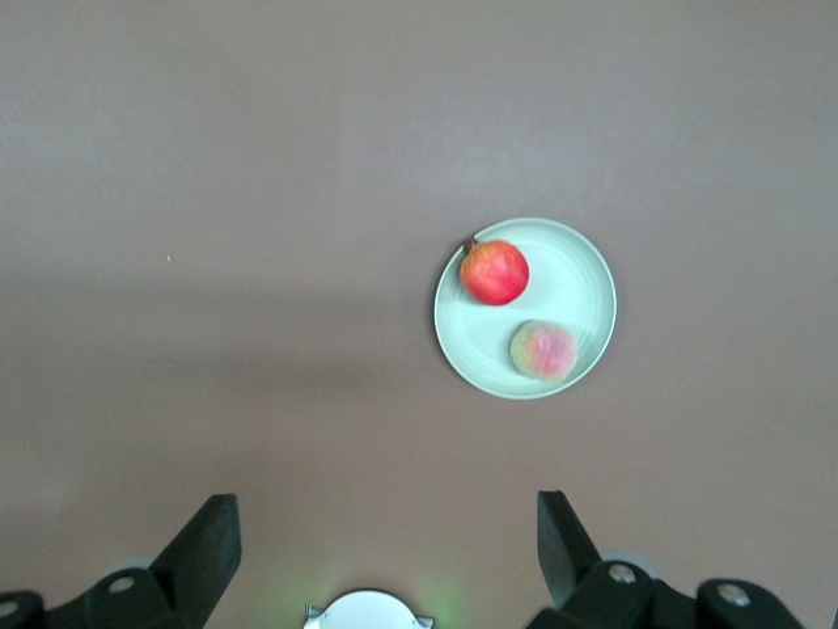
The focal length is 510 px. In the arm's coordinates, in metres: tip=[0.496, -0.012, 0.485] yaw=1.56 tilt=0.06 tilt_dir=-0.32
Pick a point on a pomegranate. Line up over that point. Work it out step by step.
Pomegranate: at (492, 269)
Going straight down, the gripper lands at: (416, 298)
Error right in the image ~ 0.088 m
Error up in the image ~ 0.042 m
Image right, in the arm's axes = (cos(yaw), sin(yaw)) = (cos(1.56), sin(1.56)) = (0.011, 1.000)
Image up, in the arm's axes = (-sin(yaw), cos(yaw)) = (-1.000, 0.011)
Move = error right * image right + error up * image up = 0.088 * (0.011, 1.000) + 0.042 * (-1.000, 0.011) = (-0.041, 0.088) m
Goal = tip + move = (0.496, -0.012) + (-0.041, 0.088) = (0.455, 0.076) m
Length of the move = sqrt((-0.041)**2 + 0.088**2) = 0.097 m
Lined up already (within 0.02 m)? 0.097 >= 0.02, so no
